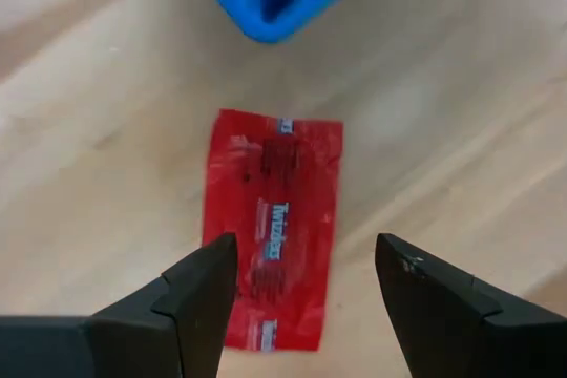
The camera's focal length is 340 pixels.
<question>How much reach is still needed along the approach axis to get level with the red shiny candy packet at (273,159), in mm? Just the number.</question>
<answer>56</answer>
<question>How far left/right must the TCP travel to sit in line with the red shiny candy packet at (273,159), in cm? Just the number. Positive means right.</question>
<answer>-1.3</answer>
